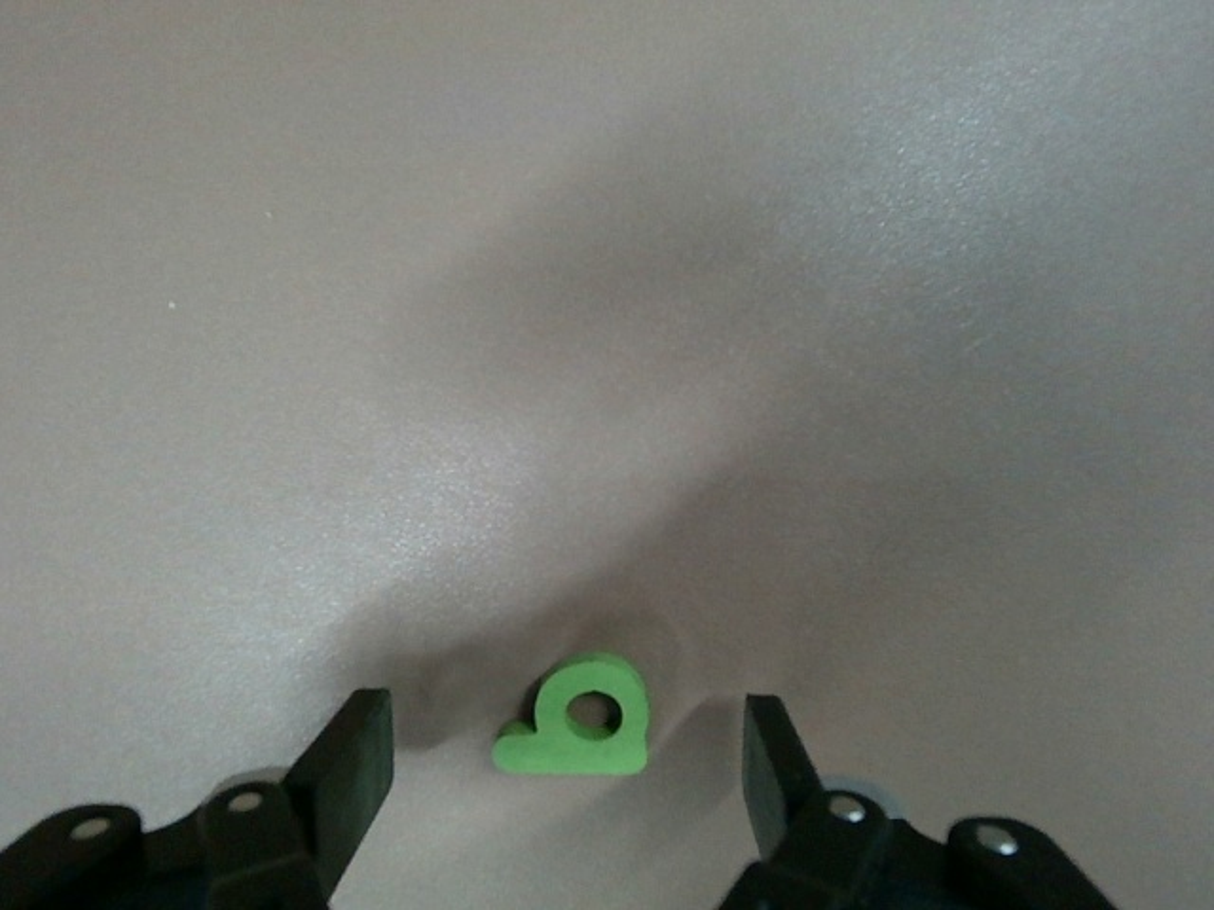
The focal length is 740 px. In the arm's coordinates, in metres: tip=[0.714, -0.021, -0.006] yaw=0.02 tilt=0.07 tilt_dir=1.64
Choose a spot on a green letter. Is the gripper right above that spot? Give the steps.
Green letter: pixel (575, 717)
Where the gripper would land: (566, 740)
Error right in the picture: about 0.002 m
Error up in the picture: about 0.007 m
Picture right, in the arm's axes = (cos(yaw), sin(yaw)) = (cos(0.02), sin(0.02)) = (1.000, 0.020)
Picture up, in the arm's axes = (-sin(yaw), cos(yaw)) = (-0.020, 1.000)
Move = error right * picture right + error up * picture up = 0.002 * (1.000, 0.020) + 0.007 * (-0.020, 1.000) = (0.002, 0.007) m
Goal = tip + move = (0.714, -0.021) + (0.002, 0.007) = (0.716, -0.014) m
Distance to move = sqrt(0.002^2 + 0.007^2) = 0.007 m
Lined up (within 0.02 m)? 0.007 < 0.02, so yes
